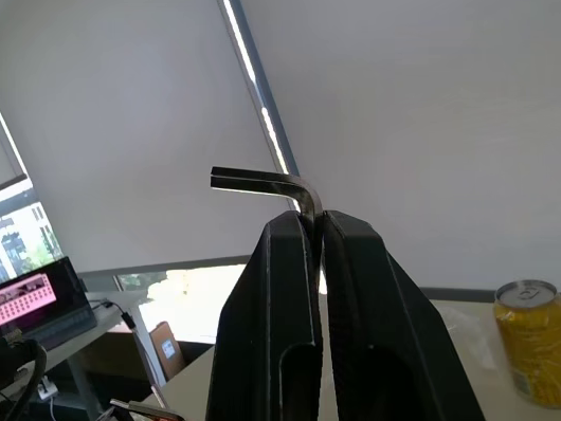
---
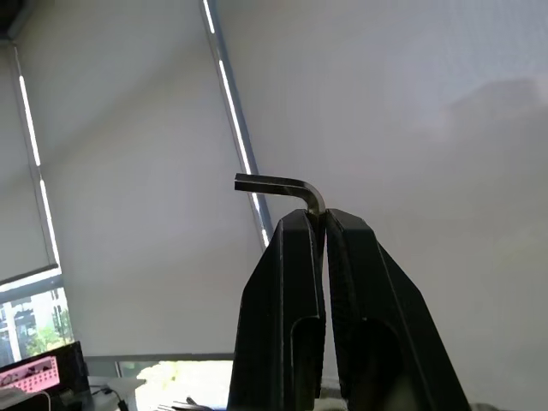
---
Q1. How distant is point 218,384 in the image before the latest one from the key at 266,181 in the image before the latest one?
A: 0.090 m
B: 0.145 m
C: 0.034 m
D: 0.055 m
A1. D

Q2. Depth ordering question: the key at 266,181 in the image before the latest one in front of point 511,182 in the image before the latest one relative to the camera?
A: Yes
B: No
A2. A

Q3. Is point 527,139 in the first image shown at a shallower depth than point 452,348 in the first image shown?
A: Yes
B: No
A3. B

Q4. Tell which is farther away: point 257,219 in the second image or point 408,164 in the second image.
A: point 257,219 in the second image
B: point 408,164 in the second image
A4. A

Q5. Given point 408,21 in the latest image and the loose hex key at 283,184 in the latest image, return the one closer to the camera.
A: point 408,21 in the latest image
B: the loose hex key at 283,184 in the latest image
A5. B

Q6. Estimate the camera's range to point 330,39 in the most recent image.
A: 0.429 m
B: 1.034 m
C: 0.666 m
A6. C

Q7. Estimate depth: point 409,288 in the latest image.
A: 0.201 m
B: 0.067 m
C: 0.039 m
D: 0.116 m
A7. B

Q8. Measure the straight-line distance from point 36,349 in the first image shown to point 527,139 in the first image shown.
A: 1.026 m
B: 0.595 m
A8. B

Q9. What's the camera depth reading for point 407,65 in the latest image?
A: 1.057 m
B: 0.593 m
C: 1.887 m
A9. B

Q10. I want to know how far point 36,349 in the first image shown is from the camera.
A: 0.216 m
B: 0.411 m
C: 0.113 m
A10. A

